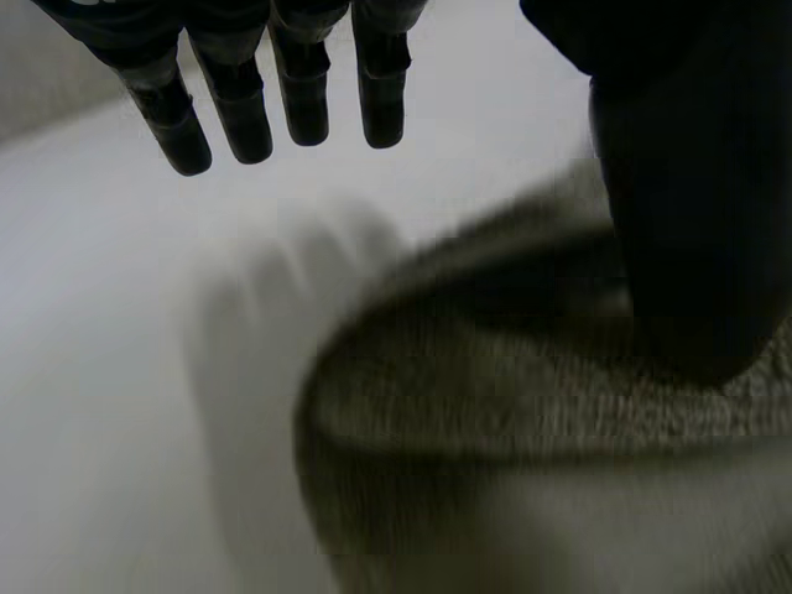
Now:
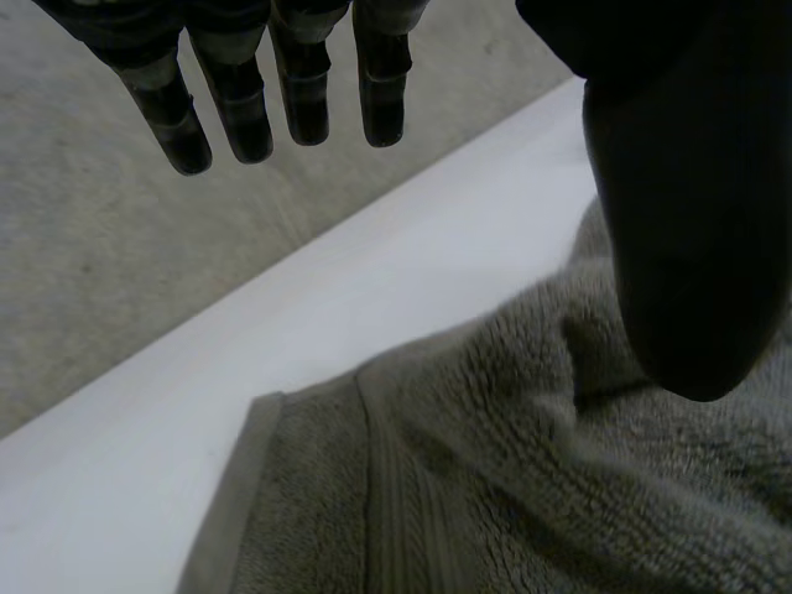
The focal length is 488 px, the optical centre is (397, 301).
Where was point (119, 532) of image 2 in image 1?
[150, 198]
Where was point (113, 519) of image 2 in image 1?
[145, 189]
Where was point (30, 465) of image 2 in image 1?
[73, 150]
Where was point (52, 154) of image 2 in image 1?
out of view
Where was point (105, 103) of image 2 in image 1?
out of view
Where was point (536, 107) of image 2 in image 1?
out of view
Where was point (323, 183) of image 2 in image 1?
out of view
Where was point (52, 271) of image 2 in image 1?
out of view
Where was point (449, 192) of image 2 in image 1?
out of view
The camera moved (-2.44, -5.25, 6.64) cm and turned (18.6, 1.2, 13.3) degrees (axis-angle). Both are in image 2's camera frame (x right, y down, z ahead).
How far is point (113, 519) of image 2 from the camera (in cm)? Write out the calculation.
In image 1: (145, 189)
Lens distortion: small
Corrected for the turn = (145, 189) rotated by (-18.6, -1.2, -13.3) degrees = (132, 410)
Shift in y = 410 − 519 = -109 px
Pixels from centre = 410 − 301 = 109 px
Depth = (focal length × move down − pixels from centre × move ahead) / shift = (488 × (-5.25) − 109 × 6.64) / (-109) = (-2562 − 723.76) / (-109) = -3285.76 / (-109) = 30.1 cm
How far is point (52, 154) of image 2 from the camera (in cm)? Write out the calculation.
In image 1: out of view, so can't triangulate
Depth ≈ 45.8 cm
